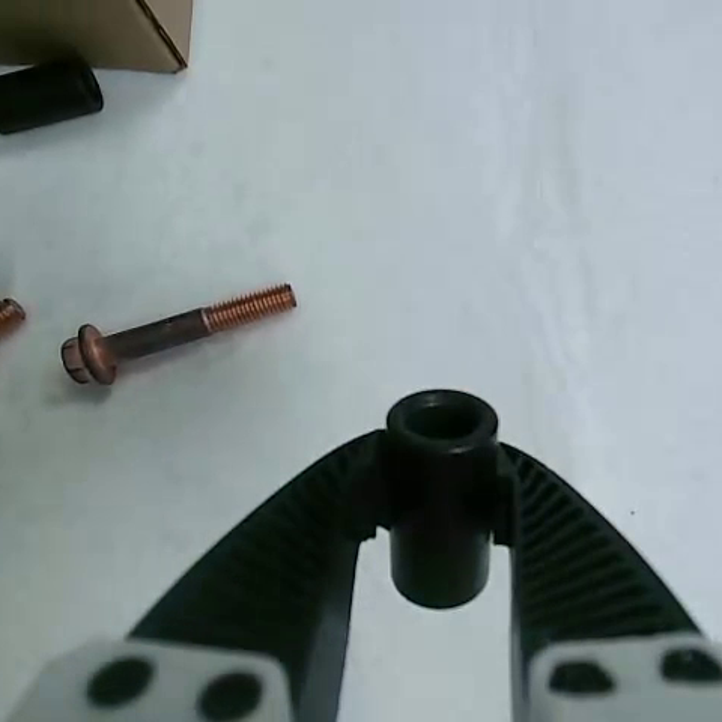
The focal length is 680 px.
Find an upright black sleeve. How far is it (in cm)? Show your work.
Pixel: (444, 513)
Edge pixels: (442, 390), (447, 608)
Span in the image = sqrt((447 - 442)^2 + (608 - 390)^2) = 218 px
True span: about 4.3 cm
Distance from the camera = focal length * true span / span in the image = 680 * 4.3 / 218 = 13.4 cm
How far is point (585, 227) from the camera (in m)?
0.237
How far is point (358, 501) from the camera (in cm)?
11.5
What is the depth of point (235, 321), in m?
0.224
